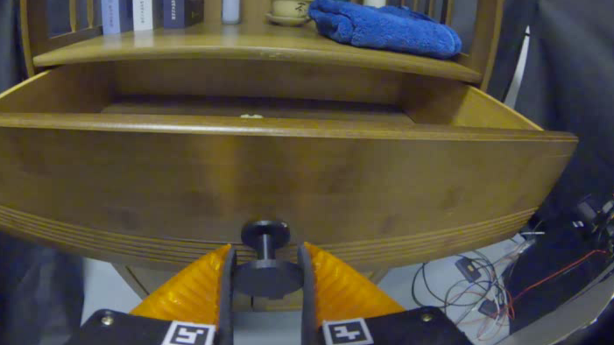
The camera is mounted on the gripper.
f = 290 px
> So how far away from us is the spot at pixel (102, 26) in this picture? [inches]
I'd say 12.0 in.
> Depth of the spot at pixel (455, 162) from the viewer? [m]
Around 0.158 m.
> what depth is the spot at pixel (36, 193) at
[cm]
Roughly 13.2 cm from the viewpoint.
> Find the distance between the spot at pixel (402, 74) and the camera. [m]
Depth: 0.427 m.
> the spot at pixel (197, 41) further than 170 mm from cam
yes
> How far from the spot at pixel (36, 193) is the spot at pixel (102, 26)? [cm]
Around 35.3 cm, point to point.
